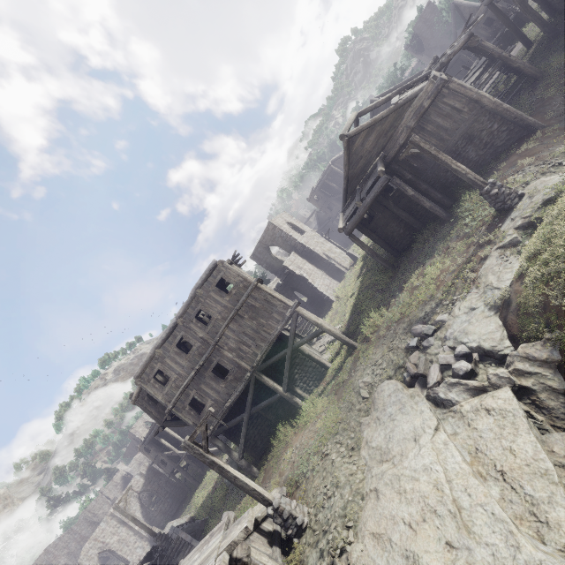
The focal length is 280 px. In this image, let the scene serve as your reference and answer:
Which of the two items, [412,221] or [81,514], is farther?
[81,514]

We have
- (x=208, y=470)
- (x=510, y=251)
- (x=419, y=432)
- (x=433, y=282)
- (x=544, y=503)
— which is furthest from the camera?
(x=208, y=470)

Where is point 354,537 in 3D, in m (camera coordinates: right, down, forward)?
(1.83, 6.47, 7.17)

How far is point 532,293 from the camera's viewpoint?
24.7 feet

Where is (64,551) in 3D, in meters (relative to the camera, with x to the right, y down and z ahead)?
(-35.96, 44.25, 46.50)

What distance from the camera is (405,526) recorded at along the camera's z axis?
611cm

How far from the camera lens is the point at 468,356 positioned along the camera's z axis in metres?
9.02

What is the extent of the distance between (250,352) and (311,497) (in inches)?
336

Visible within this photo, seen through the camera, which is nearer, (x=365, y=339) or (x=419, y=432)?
(x=419, y=432)

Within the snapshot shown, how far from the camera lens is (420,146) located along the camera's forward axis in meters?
11.4

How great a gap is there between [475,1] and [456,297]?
54568mm

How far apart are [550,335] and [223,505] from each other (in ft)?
71.6

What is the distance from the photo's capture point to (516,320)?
27.0 feet

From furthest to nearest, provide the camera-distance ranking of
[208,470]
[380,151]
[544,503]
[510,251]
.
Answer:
[208,470] → [380,151] → [510,251] → [544,503]

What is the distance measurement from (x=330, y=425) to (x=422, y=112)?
1723cm

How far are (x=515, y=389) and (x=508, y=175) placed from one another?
10.8 m

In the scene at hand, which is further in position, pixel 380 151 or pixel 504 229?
pixel 380 151

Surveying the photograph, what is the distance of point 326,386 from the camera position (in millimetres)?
17766

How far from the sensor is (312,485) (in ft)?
34.0

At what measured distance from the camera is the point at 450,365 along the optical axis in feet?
30.5

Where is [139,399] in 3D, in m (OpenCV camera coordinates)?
(-9.89, 8.07, 19.48)

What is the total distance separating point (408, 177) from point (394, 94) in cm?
671

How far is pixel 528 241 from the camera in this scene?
920cm
